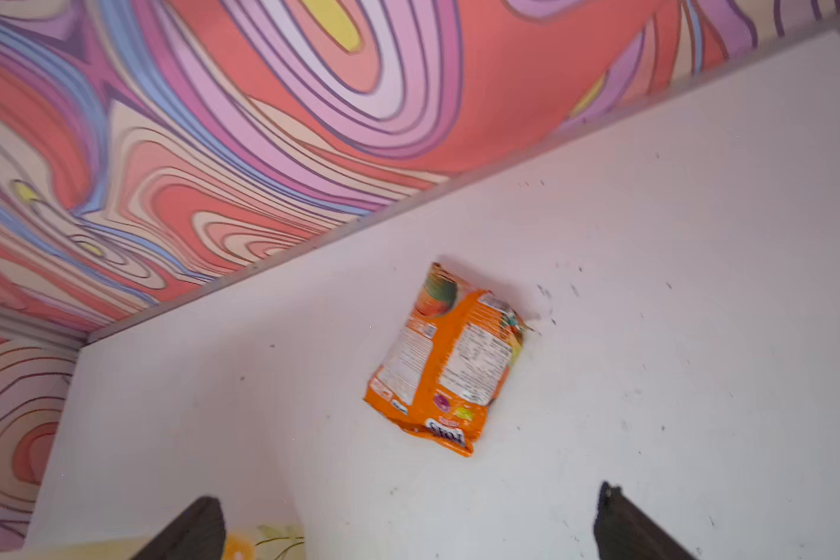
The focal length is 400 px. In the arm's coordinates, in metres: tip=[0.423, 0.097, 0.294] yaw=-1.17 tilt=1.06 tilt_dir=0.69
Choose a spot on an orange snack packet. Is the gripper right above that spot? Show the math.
Orange snack packet: at (439, 376)
Going straight down, the gripper lands at: (556, 526)
Offset right in the image ≈ -0.076 m
Offset up in the image ≈ 0.114 m
Image right, in the arm's axes = (cos(yaw), sin(yaw)) = (cos(-1.17), sin(-1.17)) = (0.390, -0.921)
Image up, in the arm's axes = (-sin(yaw), cos(yaw)) = (0.921, 0.390)
Move = offset right × image right + offset up × image up = -0.076 × (0.390, -0.921) + 0.114 × (0.921, 0.390) = (0.075, 0.114) m
New position = tip + move = (0.423, 0.097) + (0.075, 0.114) = (0.498, 0.211) m
Length of the move = √(0.075² + 0.114²) = 0.136 m
Lined up (within 0.02 m)? 0.136 ≥ 0.02, so no
